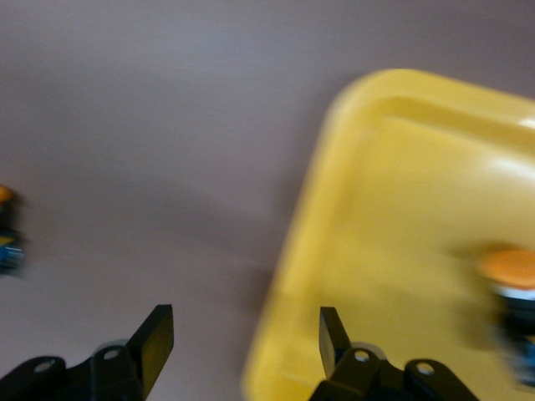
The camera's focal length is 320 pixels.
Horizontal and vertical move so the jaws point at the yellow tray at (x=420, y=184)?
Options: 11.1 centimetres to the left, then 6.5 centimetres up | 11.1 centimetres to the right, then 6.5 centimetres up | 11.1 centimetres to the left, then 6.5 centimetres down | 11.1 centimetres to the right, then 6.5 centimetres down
11.1 centimetres to the right, then 6.5 centimetres up
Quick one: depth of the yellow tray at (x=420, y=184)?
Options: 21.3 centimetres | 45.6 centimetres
21.3 centimetres
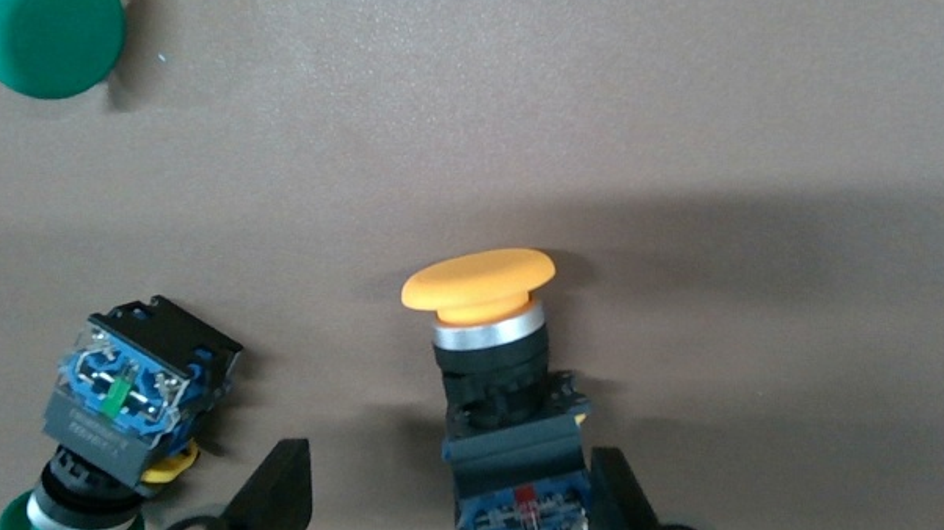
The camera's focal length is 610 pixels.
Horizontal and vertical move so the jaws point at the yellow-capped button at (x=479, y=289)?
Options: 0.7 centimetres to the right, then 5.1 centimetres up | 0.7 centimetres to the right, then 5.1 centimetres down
0.7 centimetres to the right, then 5.1 centimetres up
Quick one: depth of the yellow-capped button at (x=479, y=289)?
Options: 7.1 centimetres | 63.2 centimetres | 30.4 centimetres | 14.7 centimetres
14.7 centimetres
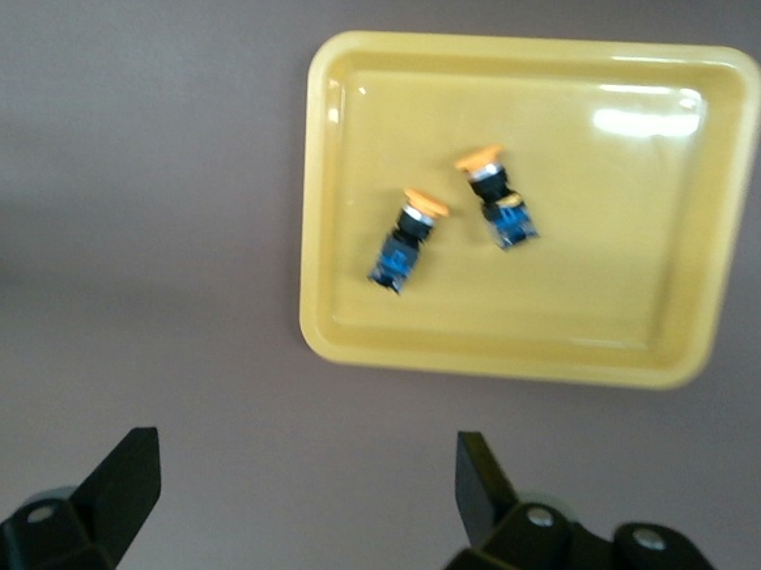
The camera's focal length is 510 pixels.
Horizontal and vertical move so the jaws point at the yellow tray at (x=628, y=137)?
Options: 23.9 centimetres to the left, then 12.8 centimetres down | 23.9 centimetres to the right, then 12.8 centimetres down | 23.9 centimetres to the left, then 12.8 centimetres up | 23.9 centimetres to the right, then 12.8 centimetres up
23.9 centimetres to the right, then 12.8 centimetres up
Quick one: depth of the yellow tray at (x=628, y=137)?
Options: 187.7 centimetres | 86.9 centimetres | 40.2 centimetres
40.2 centimetres
